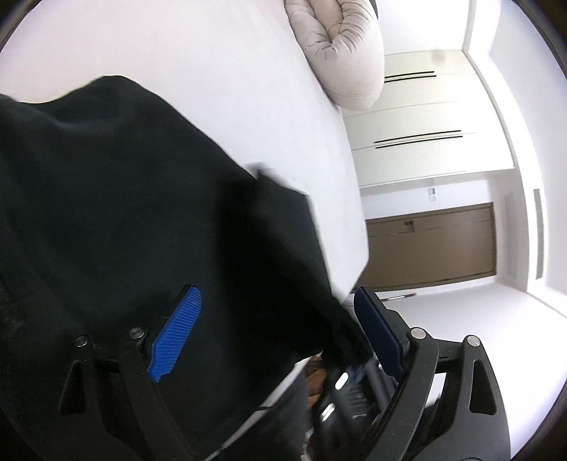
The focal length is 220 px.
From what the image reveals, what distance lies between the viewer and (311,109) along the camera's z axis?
63.8 cm

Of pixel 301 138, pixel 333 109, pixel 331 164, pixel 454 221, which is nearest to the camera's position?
pixel 301 138

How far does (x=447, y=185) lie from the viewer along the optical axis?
7.905 ft

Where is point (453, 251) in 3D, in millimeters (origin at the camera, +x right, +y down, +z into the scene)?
(2318, 271, 2213)

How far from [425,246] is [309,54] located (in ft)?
8.519

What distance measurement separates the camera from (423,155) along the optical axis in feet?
7.927

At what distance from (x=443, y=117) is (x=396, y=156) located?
1093 mm

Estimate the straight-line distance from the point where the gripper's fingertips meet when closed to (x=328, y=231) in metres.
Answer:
0.476

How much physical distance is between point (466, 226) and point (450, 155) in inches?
40.32

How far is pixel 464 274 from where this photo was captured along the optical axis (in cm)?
215.4

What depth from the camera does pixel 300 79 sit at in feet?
1.972

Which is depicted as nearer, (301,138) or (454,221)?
(301,138)

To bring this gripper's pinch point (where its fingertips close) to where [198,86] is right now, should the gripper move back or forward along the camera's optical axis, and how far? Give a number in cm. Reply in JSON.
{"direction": "forward", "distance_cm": 7.1}

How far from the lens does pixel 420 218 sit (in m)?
2.371

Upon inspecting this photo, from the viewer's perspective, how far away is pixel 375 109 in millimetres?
2560

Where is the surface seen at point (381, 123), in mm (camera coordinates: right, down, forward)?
(1446, -1511, 2572)

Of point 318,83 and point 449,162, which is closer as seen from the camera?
point 318,83

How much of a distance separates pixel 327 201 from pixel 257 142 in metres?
0.355

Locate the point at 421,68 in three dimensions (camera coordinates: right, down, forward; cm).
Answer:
(224.5, -254.4, 214.5)

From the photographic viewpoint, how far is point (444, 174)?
7.714 feet

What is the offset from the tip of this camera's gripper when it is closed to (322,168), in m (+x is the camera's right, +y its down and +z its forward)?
(0.131, -0.219, 0.491)

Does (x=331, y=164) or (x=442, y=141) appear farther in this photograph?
(x=442, y=141)

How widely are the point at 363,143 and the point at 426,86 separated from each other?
1.529 meters

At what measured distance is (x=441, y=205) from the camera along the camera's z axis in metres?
2.489

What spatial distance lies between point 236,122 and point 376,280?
2.880m

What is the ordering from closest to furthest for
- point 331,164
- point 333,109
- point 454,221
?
point 331,164, point 333,109, point 454,221

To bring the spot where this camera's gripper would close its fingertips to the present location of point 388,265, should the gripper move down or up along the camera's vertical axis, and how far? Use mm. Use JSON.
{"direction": "down", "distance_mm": 403}
